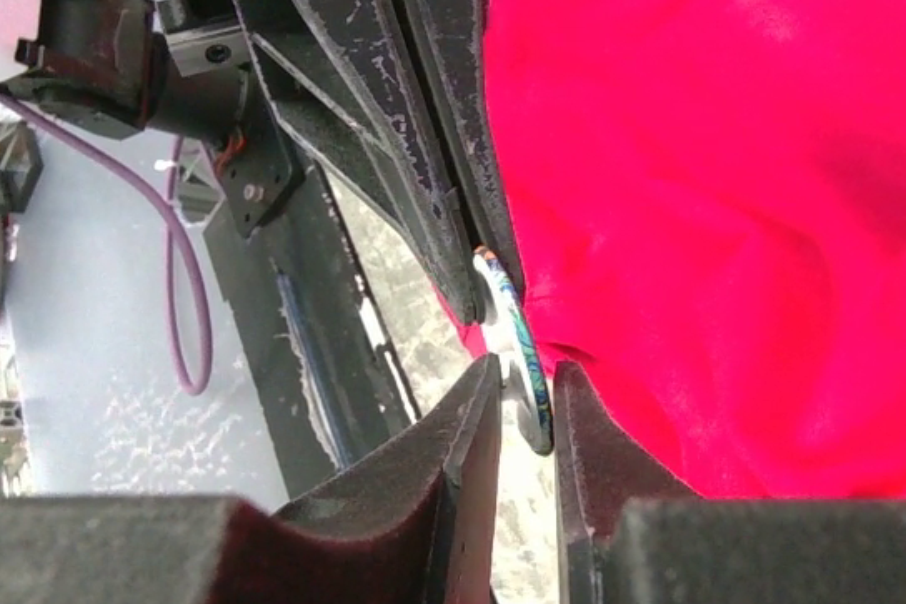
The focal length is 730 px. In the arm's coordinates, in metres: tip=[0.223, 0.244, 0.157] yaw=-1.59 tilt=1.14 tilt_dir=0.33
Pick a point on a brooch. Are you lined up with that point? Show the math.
Brooch: at (520, 363)
Going straight down, the gripper lands at: (720, 380)
Error right in the image ≈ 0.008 m (measured in the arm's xy plane; from this camera angle, the point appears left of the landing spot)
Error up in the image ≈ 0.001 m
Image right, in the arm's axes = (cos(yaw), sin(yaw)) = (cos(-1.59), sin(-1.59)) = (-0.019, -1.000)
Image up, in the arm's axes = (-sin(yaw), cos(yaw)) = (1.000, -0.019)
Move = error right * image right + error up * image up = 0.008 * (-0.019, -1.000) + 0.001 * (1.000, -0.019) = (0.001, -0.008) m
Goal = tip + move = (0.223, 0.244) + (0.001, -0.008) = (0.224, 0.236) m
Length of the move = sqrt(0.001^2 + (-0.008)^2) = 0.008 m
Lined up (within 0.02 m)? 0.008 < 0.02, so yes
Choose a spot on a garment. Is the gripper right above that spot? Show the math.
Garment: at (870, 137)
Going straight down, the gripper lands at: (720, 380)
Error right in the image ≈ 0.037 m
Error up in the image ≈ 0.085 m
Image right, in the arm's axes = (cos(yaw), sin(yaw)) = (cos(-1.59), sin(-1.59)) = (-0.019, -1.000)
Image up, in the arm's axes = (-sin(yaw), cos(yaw)) = (1.000, -0.019)
Move = error right * image right + error up * image up = 0.037 * (-0.019, -1.000) + 0.085 * (1.000, -0.019) = (0.084, -0.039) m
Goal = tip + move = (0.223, 0.244) + (0.084, -0.039) = (0.307, 0.205) m
Length of the move = sqrt(0.084^2 + (-0.039)^2) = 0.093 m
Lined up (within 0.02 m)? 0.093 >= 0.02, so no
